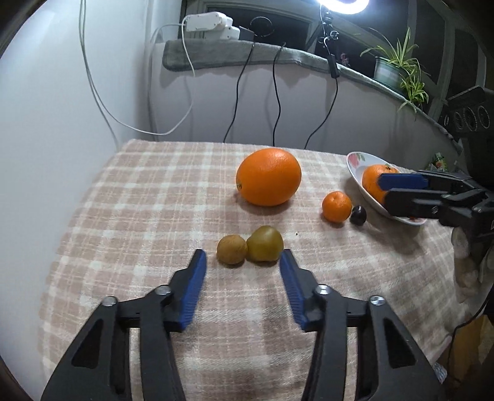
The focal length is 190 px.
[request] Is the small brown fruit located at (232, 247) thinner than 0.01 metres across? (yes/no)
[reply] No.
[request] In the frame, which way do you look from the plate located at (357, 160) to find the small brown fruit located at (232, 247): down or up?
[reply] Down.
[request] Depth relative to the camera, the plate located at (357, 160) vs the small brown fruit located at (232, 247): closer or farther?
[reply] Farther.
